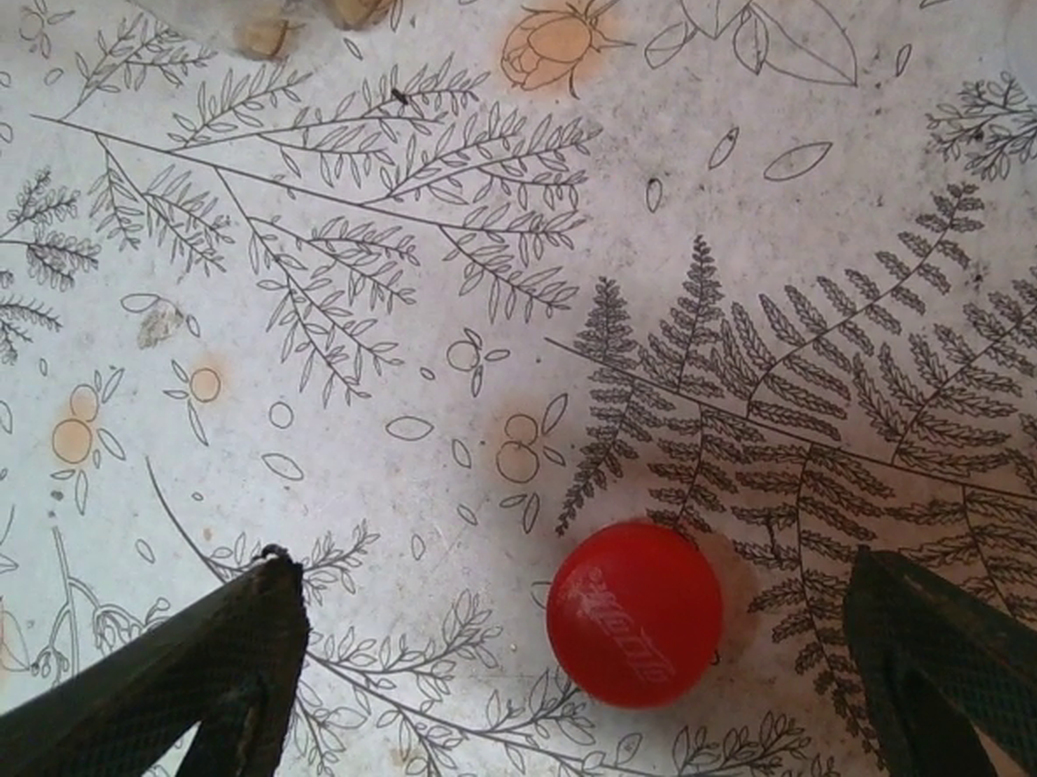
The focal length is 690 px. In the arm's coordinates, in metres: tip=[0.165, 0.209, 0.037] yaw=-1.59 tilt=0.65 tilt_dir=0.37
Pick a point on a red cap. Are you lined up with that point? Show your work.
Red cap: at (636, 609)
Going straight down, the gripper lands at: (611, 565)
Error right in the picture ≈ 0.004 m
Error up in the picture ≈ -0.007 m
Picture right, in the arm's axes = (cos(yaw), sin(yaw)) = (cos(-1.59), sin(-1.59)) = (-0.019, -1.000)
Picture up, in the arm's axes = (-sin(yaw), cos(yaw)) = (1.000, -0.019)
Move = error right · picture right + error up · picture up = 0.004 · (-0.019, -1.000) + (-0.007) · (1.000, -0.019) = (-0.007, -0.004) m
Target = tip + move = (0.165, 0.209) + (-0.007, -0.004) = (0.158, 0.205) m
Length of the move = √((-0.007)² + (-0.004)²) = 0.008 m
Lined up (within 0.02 m)? 0.008 < 0.02, so yes
